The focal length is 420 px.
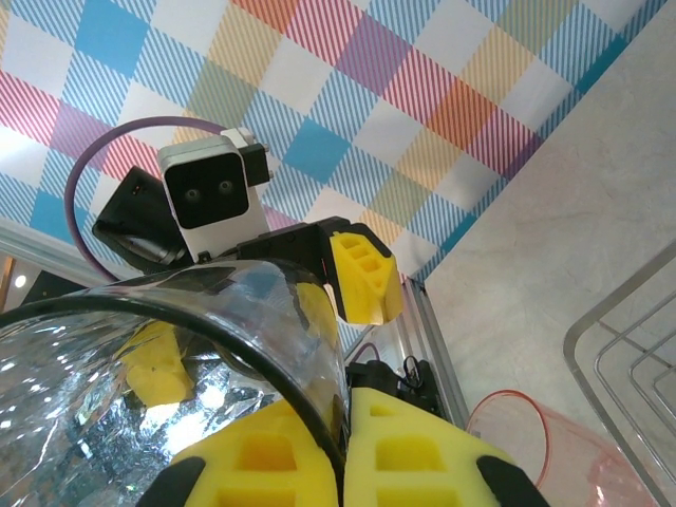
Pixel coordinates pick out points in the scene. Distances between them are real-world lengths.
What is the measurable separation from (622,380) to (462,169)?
0.44 metres

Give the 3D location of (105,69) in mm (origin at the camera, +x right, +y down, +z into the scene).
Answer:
(-349, -284, 629)

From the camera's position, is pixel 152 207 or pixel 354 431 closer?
pixel 354 431

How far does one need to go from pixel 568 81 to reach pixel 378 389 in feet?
1.86

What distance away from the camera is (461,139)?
2.306ft

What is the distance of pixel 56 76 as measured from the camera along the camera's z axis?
2.075 feet

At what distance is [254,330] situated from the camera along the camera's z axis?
0.237 ft

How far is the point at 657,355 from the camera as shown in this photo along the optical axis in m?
0.37

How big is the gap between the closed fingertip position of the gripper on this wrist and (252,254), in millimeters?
168

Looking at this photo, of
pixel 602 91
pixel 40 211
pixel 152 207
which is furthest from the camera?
pixel 40 211

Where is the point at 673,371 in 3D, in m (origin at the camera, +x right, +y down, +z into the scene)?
(0.295, 0.101, 0.357)

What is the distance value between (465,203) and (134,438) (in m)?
0.73

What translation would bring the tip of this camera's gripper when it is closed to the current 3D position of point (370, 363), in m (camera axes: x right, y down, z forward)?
(0.049, 0.114, 0.475)

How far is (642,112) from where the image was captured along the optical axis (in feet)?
1.65

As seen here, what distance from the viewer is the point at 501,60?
0.64m

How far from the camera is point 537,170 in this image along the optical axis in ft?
2.08

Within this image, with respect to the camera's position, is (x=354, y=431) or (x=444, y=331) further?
(x=444, y=331)

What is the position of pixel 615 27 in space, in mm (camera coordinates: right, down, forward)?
(427, -344, 623)

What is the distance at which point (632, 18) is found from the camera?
0.62 meters

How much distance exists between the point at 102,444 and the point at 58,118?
2.386 feet

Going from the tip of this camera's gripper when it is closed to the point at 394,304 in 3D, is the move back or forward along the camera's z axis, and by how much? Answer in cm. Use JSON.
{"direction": "forward", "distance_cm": 12.5}

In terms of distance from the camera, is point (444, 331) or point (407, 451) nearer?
point (407, 451)

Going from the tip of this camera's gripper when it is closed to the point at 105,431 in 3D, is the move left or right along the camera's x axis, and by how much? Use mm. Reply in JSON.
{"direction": "left", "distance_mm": 62}

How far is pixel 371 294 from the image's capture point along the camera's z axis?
21.6 cm

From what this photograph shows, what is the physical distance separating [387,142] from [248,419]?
2.201 feet

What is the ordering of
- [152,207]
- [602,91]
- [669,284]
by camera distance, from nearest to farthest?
[152,207]
[669,284]
[602,91]

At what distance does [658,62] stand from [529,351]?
0.40m
